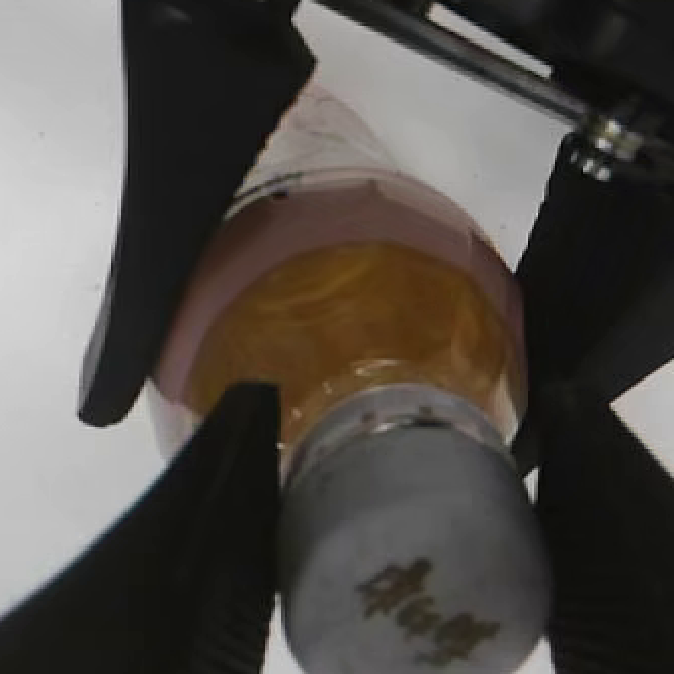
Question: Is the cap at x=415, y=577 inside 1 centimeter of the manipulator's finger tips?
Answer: No.

